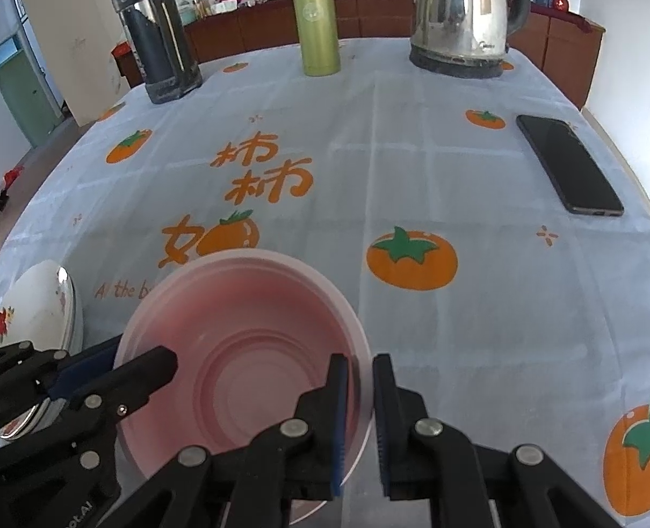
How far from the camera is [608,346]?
15.7 cm

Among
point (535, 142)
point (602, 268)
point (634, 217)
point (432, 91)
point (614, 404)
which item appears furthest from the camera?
point (432, 91)

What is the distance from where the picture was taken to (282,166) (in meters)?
0.31

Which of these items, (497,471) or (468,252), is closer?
(497,471)

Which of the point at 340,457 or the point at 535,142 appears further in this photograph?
the point at 535,142

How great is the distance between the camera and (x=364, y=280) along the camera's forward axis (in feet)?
0.72

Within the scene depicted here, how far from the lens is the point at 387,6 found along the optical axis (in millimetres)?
1542

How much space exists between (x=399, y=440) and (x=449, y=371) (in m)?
0.12

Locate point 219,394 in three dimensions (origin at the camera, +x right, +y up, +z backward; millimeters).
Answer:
(-58, -69, -161)

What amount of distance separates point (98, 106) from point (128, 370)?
13.227ft

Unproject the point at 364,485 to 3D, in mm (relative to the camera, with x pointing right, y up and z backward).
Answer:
(18, -116, -144)

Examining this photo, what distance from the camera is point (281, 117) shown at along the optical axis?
383mm

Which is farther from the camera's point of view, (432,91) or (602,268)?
(432,91)

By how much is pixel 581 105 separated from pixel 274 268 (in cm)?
261.1

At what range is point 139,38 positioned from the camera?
420 millimetres

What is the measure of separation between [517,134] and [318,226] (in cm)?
25.4

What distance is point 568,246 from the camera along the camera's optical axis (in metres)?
0.21

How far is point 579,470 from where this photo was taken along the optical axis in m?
0.12

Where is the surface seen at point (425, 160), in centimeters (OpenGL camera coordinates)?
(9.2, 9.8, -29.0)

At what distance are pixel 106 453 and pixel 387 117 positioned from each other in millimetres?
382

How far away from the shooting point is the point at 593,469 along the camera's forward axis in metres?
0.12

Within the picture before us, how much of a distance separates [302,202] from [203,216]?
95mm

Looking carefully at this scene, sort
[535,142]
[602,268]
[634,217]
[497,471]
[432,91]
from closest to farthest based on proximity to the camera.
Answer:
[497,471]
[602,268]
[634,217]
[535,142]
[432,91]
